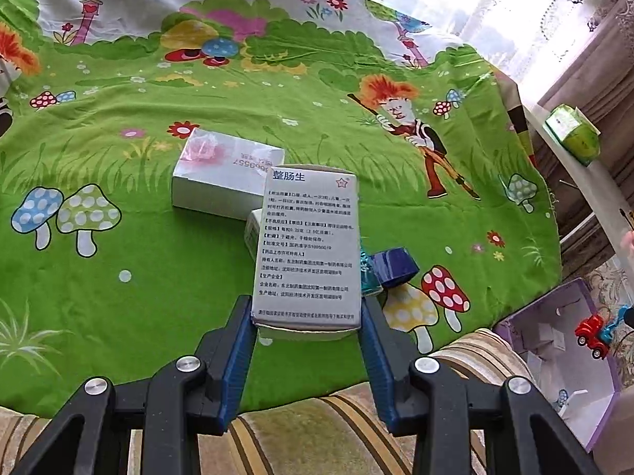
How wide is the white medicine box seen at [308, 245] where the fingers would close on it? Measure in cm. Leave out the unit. 3.8
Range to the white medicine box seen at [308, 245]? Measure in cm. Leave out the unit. 11.6
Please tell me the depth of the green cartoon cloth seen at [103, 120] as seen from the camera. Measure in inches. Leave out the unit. 11.2
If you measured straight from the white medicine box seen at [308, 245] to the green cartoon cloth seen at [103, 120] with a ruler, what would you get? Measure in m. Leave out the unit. 0.299
